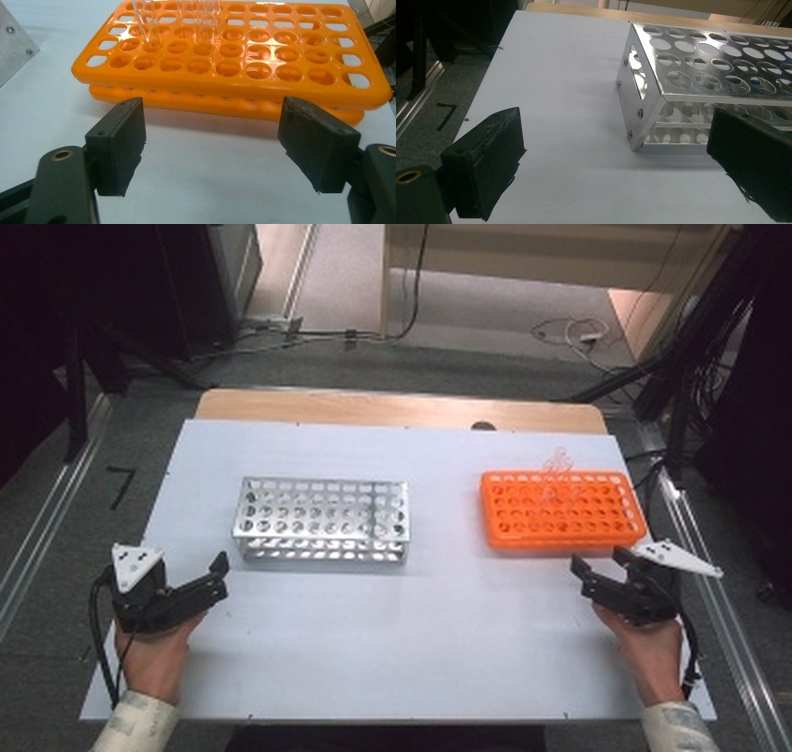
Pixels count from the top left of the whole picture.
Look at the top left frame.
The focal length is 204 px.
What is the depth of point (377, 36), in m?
1.223
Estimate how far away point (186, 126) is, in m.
0.187
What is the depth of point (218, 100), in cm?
16.9
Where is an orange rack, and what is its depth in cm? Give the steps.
Location: (243, 70)
Endpoints: (84, 49), (380, 66)
Span in the image = √((380 - 84)² + (66 - 49)²) = 296 px
True span ≈ 24.0 cm
Distance = focal length × true span / span in the image = 204 × 24.0 / 296 = 16.5 cm
